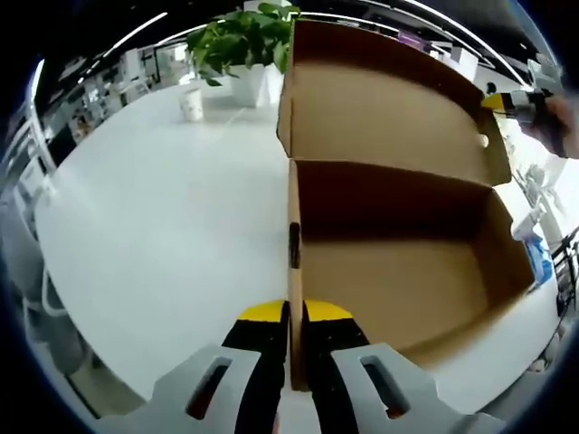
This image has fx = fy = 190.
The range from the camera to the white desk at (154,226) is 20.4 cm.
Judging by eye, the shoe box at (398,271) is 18.3 cm from the camera.
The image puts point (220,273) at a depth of 17.6 cm.
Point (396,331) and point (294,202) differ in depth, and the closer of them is point (294,202).
